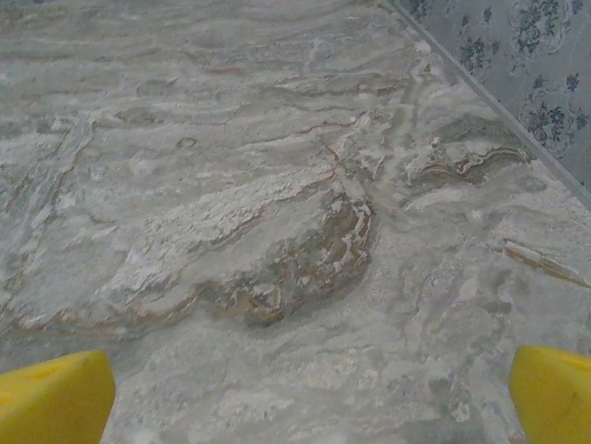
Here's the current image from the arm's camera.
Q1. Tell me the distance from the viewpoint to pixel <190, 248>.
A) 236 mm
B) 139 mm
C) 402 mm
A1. A

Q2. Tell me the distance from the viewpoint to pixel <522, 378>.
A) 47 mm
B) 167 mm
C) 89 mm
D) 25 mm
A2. C

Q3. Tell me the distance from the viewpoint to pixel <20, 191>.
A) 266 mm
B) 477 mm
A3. A

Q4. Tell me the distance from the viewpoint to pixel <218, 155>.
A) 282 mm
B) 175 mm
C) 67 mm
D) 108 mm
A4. A

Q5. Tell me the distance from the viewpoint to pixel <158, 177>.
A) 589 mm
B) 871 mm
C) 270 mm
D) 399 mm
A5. C

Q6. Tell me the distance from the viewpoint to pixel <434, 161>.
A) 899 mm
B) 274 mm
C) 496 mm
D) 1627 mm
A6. B

